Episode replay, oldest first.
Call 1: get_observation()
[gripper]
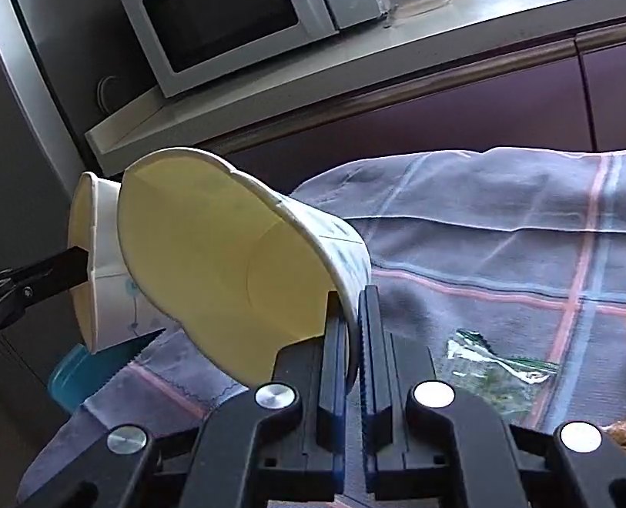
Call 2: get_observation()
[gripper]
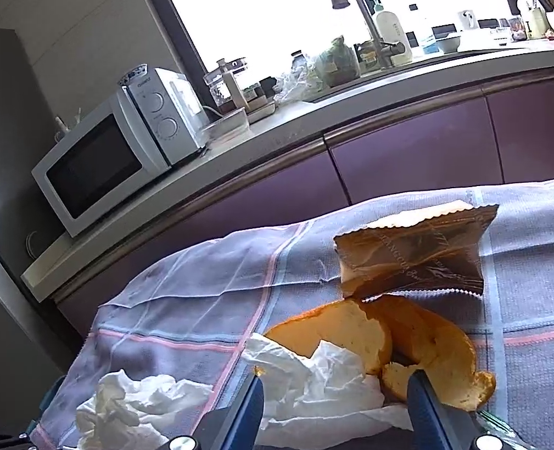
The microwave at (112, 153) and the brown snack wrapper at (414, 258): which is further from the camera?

I'd go with the microwave.

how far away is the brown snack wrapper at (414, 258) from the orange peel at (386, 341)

Just about 4.3 cm.

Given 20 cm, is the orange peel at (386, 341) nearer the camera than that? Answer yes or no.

yes

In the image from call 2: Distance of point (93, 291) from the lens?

67.9 cm or so.

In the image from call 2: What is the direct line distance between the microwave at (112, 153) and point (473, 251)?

Just about 82.7 cm.

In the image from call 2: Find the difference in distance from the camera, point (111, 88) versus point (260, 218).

Around 40.9 cm, I think.

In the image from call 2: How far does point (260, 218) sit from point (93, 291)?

Around 41.9 cm.

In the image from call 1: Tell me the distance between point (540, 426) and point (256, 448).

The distance is about 16.8 cm.

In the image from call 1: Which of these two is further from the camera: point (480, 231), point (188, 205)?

Looks like point (480, 231).

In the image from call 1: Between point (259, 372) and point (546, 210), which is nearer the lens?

Point (259, 372) is in front.

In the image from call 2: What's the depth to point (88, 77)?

101.4 cm.

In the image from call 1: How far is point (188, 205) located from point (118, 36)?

Best guess: 89.2 cm.

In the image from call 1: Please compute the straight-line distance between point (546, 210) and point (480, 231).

roughly 4.8 cm

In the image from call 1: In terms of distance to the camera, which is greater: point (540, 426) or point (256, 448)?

Point (540, 426) is farther.

